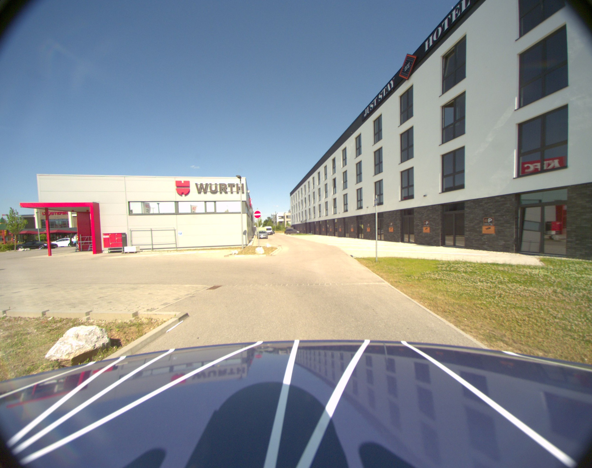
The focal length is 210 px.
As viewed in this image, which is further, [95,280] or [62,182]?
[62,182]

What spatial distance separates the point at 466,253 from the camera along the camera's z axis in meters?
11.6

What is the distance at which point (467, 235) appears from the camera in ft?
40.1

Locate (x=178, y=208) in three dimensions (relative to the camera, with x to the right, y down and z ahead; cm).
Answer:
(-1089, -259, 1907)

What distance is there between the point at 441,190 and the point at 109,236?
25807 mm

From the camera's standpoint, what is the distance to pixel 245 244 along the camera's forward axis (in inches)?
787

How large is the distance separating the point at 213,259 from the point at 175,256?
4103 mm

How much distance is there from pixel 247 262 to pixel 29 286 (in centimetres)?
832

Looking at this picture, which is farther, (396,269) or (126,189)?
(126,189)

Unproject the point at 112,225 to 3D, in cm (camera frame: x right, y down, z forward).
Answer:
(-1604, -91, 1805)

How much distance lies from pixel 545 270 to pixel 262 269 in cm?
1016

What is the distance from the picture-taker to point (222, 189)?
1946 cm

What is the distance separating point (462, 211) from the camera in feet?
42.0

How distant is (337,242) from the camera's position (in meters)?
22.9

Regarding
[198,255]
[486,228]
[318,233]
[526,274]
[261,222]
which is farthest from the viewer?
[261,222]

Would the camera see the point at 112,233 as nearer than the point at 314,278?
No

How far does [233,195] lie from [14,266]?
1493cm

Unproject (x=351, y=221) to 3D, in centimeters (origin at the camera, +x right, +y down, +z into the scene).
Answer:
(717, -197, 2744)

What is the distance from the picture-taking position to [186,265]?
11.2 meters

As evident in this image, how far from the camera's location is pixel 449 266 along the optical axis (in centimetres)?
831

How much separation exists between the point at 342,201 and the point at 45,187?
30.2 meters

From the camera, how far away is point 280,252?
14895 millimetres

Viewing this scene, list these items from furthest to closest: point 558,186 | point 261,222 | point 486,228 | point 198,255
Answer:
point 261,222, point 198,255, point 486,228, point 558,186
